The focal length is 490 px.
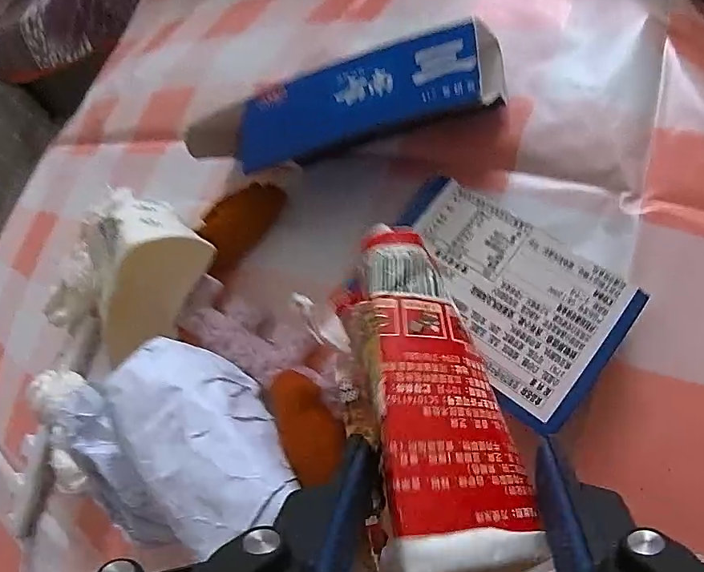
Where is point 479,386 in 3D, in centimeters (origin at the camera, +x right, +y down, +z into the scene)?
(3.0, 2.4, 11.4)

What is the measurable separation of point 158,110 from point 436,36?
24.1cm

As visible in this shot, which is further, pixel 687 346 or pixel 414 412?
pixel 687 346

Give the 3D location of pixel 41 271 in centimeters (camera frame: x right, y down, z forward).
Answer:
(-24.7, -1.6, 33.3)

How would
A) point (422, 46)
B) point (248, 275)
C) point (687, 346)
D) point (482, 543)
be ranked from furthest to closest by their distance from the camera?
point (248, 275)
point (422, 46)
point (687, 346)
point (482, 543)

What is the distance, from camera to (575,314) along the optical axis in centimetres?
14.3

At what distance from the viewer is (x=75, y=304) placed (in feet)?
0.850

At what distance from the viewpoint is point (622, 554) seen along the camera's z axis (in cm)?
6.4

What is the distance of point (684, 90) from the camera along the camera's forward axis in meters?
0.183

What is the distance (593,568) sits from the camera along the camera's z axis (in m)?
0.064

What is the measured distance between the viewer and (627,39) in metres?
0.207

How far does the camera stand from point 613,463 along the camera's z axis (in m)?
0.134

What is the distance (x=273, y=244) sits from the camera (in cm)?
23.2

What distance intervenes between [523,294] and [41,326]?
320 mm

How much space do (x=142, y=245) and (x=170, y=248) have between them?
13mm

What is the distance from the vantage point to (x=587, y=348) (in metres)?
0.137

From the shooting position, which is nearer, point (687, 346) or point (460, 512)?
point (460, 512)

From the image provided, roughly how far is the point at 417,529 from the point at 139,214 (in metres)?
0.192

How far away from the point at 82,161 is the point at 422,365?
1.255 ft

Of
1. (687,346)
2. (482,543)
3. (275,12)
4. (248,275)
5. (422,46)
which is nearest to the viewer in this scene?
(482,543)

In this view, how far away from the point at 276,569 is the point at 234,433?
0.076m

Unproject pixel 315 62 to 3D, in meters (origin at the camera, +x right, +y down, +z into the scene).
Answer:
(-0.027, -0.132, 0.274)

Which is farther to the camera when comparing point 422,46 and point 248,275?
point 248,275
